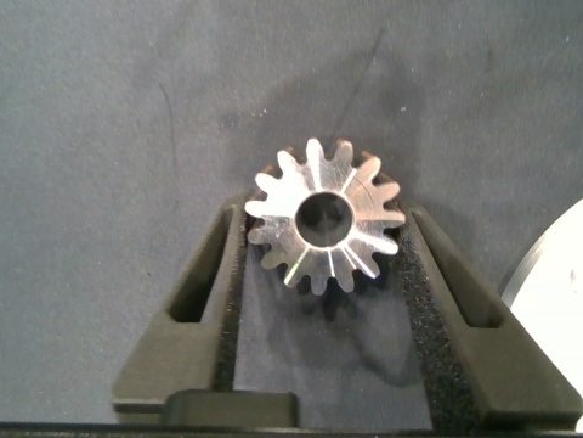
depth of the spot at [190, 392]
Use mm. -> It's 62 mm away.
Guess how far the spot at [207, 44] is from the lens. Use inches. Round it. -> It's roughly 5 in from the lens.
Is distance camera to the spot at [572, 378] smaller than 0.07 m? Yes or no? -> no
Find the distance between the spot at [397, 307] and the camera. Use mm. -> 135 mm.
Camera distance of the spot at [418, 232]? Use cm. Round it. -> About 11 cm from the camera.
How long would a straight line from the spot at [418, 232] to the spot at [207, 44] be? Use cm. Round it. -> Close to 8 cm.
